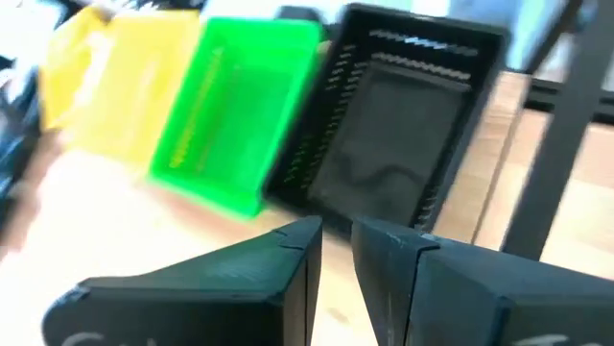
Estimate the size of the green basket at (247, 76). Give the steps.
Actual span ≈ 15.3 cm
Edges: (200, 199), (269, 20)
Span in pixels = √((269 - 200)² + (199 - 20)²) = 192 px
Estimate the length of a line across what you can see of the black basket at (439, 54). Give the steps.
Actual span ≈ 11.8 cm
Edges: (315, 84), (466, 149)
Span in pixels = √((466 - 315)² + (149 - 84)²) = 164 px
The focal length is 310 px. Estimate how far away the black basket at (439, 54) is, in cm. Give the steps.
Distance from the camera = focal length × actual span / span in pixels = 310 × 11.8 / 164 = 22.3 cm
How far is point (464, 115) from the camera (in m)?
0.22
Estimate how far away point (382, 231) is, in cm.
8.0
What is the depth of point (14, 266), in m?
0.47
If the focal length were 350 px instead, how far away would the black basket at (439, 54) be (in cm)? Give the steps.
Distance from the camera = focal length × actual span / span in pixels = 350 × 11.8 / 164 = 25.2 cm
